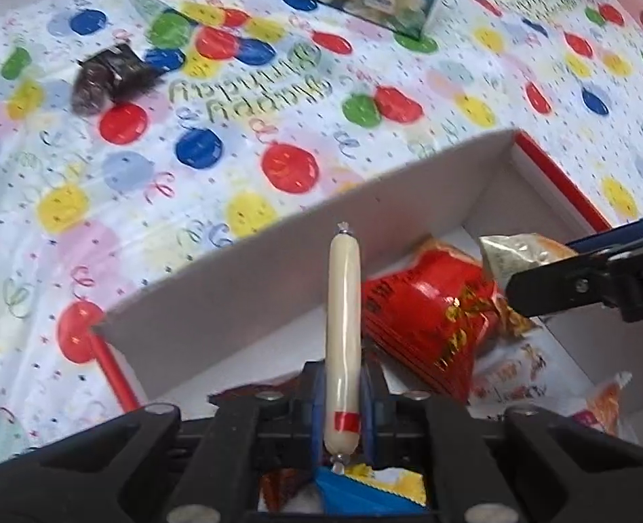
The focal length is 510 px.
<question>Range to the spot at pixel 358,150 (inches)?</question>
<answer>I'd estimate 16.3 in.</answer>
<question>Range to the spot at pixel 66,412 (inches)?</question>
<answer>I'd estimate 10.5 in.</answer>
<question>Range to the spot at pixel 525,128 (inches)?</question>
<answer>I'd estimate 18.6 in.</answer>
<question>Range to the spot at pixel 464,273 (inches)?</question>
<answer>I'd estimate 11.6 in.</answer>
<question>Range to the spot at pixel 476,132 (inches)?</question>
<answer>I'd estimate 17.9 in.</answer>
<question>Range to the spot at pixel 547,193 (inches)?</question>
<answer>I'd estimate 11.9 in.</answer>
